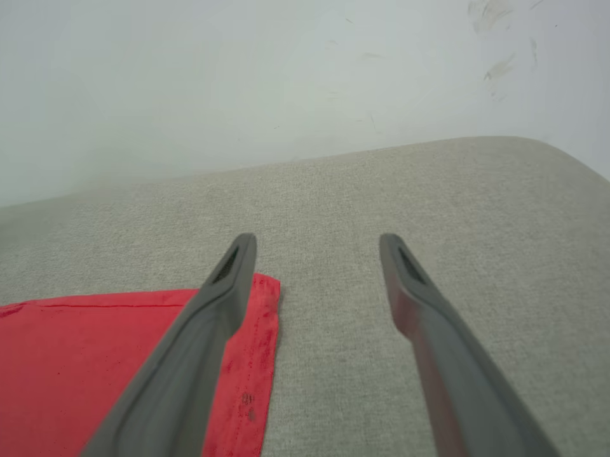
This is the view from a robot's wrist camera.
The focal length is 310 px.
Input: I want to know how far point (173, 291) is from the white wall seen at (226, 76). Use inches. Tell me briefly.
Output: About 14.9 inches, straight-line.
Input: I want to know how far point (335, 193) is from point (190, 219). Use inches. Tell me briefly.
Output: About 5.6 inches, straight-line.
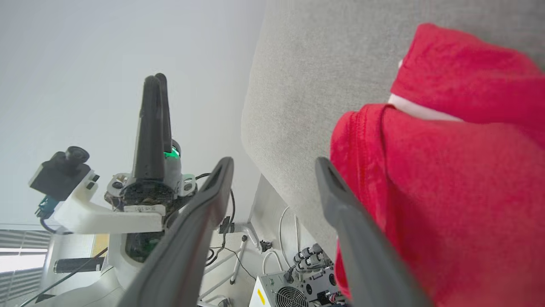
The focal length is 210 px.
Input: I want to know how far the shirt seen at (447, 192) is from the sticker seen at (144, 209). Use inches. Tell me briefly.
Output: About 9.0 inches, straight-line.
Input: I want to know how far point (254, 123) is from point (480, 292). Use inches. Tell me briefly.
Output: About 14.6 inches, straight-line.
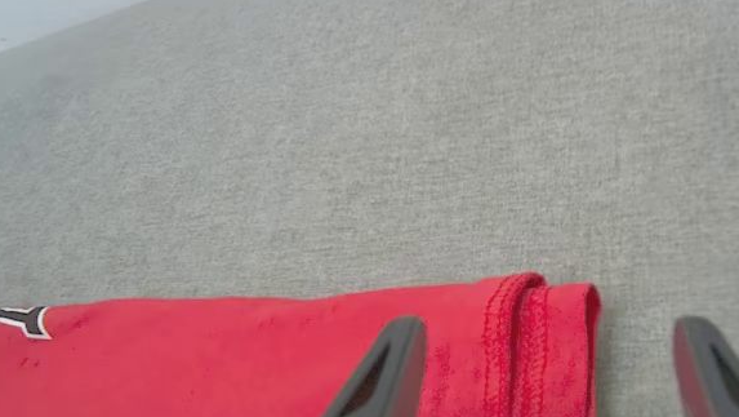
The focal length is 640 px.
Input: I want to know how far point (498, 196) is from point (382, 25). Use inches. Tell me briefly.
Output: About 5.7 inches, straight-line.
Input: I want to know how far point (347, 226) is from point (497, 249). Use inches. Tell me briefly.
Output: About 2.6 inches, straight-line.
